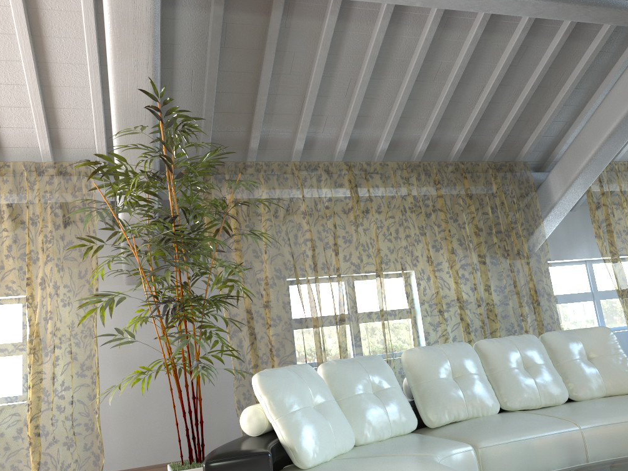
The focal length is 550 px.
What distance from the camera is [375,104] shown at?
16.4 feet

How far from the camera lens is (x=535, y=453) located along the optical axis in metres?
2.52

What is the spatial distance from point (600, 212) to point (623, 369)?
9.53 metres

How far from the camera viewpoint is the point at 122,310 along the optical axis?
522 cm

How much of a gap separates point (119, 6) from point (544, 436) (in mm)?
3206

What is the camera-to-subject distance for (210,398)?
17.3 feet

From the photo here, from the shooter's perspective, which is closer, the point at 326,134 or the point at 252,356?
the point at 326,134

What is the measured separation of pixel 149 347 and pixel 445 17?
3904mm

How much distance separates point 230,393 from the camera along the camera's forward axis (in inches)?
210

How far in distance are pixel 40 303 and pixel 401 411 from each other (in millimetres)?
9843

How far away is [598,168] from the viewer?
5567mm

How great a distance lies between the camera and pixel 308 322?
1056 cm

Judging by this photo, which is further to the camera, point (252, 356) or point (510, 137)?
point (252, 356)

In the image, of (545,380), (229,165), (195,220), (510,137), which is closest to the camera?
(545,380)

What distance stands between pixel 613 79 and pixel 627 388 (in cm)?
337

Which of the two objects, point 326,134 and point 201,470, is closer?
point 201,470

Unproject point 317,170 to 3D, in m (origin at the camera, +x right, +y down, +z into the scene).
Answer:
(0.06, -1.29, 11.03)

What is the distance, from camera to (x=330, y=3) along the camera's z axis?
160 inches

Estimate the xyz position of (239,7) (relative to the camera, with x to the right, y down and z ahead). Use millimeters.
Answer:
(-535, -1643, 3981)

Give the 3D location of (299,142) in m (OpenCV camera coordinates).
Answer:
(-0.13, -0.85, 5.06)

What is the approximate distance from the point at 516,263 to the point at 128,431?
8.00 meters

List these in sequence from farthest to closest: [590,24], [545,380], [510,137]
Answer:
1. [510,137]
2. [590,24]
3. [545,380]

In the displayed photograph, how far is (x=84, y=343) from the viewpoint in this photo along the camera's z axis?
10.9 m
